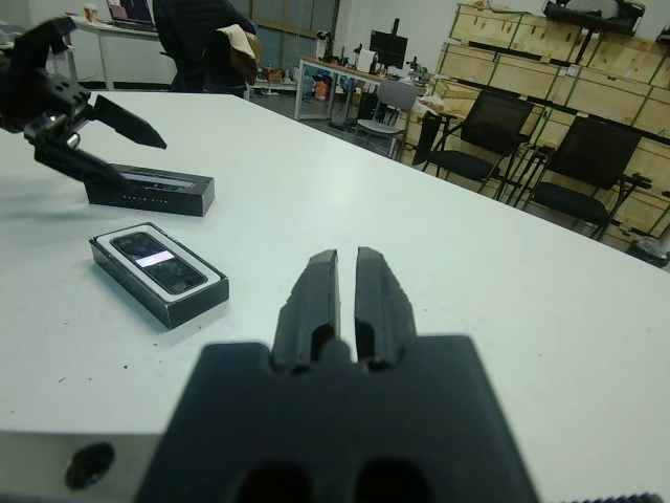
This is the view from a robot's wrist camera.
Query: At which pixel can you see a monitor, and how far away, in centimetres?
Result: (388, 47), 335.5 centimetres
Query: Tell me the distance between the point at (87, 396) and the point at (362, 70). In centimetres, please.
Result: 379.1 centimetres
